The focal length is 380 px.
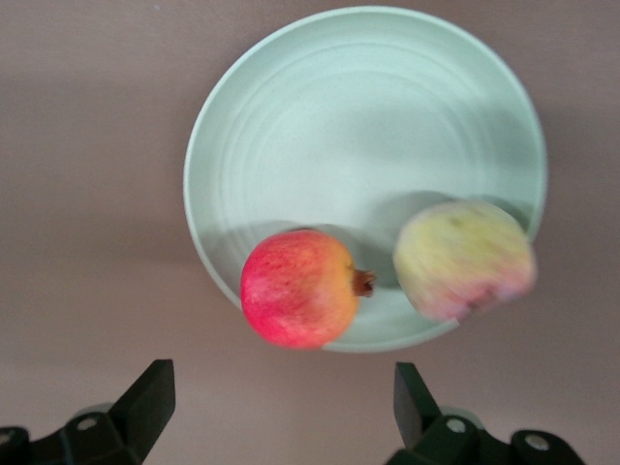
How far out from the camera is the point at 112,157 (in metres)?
0.258

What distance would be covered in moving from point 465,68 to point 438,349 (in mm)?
210

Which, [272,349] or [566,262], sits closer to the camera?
[566,262]

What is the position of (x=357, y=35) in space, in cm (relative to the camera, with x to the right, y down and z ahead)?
(2.6, -11.3, 21.2)

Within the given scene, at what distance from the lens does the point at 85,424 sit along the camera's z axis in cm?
10.4

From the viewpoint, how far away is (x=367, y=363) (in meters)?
0.315

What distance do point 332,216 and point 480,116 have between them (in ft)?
0.369

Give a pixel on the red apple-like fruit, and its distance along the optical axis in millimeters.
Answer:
(297,300), 220 millimeters

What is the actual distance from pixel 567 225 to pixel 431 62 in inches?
5.84

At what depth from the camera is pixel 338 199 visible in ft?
0.846

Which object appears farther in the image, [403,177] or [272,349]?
[272,349]

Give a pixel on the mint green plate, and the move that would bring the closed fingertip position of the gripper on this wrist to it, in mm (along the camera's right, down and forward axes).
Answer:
(363, 116), offset (43, -133, 71)

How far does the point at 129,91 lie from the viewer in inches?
9.44

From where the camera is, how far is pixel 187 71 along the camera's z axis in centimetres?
23.3

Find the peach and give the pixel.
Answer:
(465, 261)

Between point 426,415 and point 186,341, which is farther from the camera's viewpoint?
point 186,341

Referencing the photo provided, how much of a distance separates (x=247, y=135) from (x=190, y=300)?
14.3 centimetres

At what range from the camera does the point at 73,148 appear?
25.7 centimetres

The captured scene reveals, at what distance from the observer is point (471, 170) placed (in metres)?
0.243

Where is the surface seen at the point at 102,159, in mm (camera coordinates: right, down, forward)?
(-146, -52, 259)
